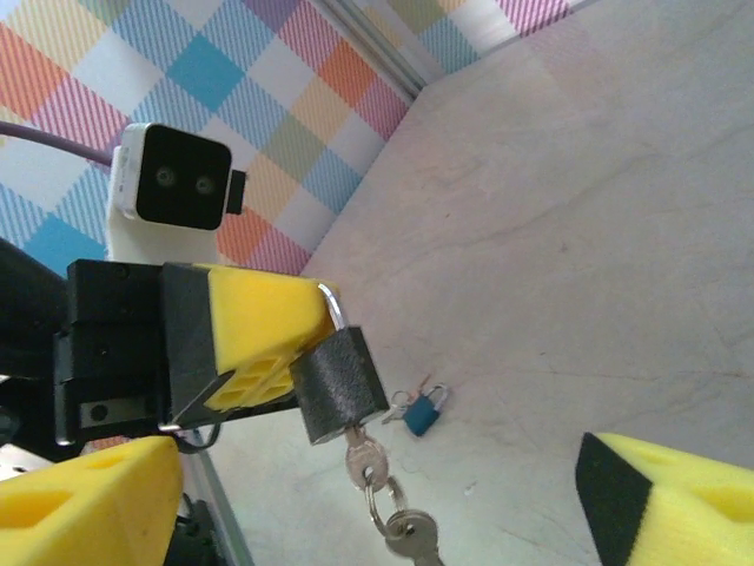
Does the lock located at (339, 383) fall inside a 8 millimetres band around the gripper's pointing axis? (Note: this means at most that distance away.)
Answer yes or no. no
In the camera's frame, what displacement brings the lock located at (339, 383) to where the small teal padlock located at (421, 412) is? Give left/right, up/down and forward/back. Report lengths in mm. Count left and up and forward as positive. [-47, -66, 210]
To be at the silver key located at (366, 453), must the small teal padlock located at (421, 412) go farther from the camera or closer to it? closer
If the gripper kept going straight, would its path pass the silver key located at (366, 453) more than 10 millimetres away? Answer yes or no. yes
